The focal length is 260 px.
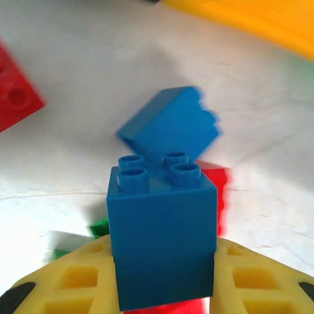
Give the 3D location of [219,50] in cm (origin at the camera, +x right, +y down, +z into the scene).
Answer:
(4.0, -6.8, 16.2)

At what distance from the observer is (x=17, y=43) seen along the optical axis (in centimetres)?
11.8

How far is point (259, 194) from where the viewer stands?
0.651 feet

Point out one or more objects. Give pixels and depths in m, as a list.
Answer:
- small blue studded plastic brick [159, 217]: 0.069 m

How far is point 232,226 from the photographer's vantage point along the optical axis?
0.632ft

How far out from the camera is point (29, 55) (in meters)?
0.121

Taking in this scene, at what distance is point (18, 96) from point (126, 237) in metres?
0.074

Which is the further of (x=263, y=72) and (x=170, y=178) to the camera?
(x=263, y=72)

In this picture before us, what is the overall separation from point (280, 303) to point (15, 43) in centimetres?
13.9

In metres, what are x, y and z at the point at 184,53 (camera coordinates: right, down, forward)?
(0.016, -0.062, 0.152)

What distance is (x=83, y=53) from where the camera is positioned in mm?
130

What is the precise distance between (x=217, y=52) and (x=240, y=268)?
0.135 metres

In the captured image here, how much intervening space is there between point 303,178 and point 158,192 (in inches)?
7.69

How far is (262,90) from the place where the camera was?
0.182 meters

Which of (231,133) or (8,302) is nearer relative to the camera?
(8,302)

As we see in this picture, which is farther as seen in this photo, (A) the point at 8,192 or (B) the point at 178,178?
(A) the point at 8,192

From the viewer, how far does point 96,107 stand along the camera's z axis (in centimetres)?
13.8

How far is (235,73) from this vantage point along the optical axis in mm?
169
